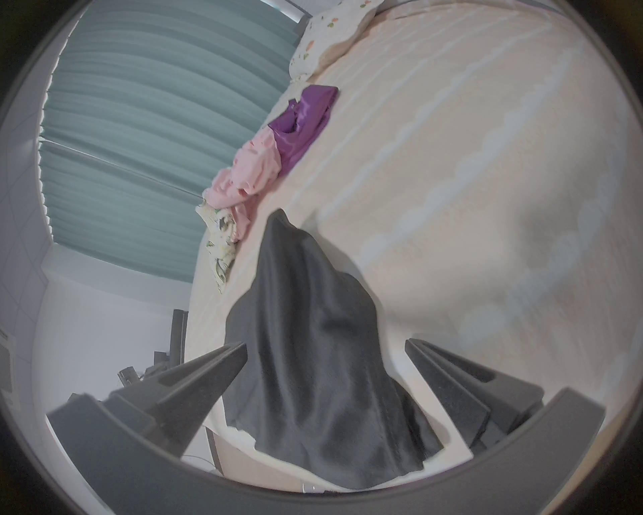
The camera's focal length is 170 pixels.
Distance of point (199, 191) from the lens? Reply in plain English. 143.2 centimeters from the camera.
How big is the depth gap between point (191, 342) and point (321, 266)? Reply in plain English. By about 58.1 centimeters.
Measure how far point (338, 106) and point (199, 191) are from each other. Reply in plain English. Around 175.7 centimeters, point to point.
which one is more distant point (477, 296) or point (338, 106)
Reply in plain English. Point (338, 106) lies farther out.
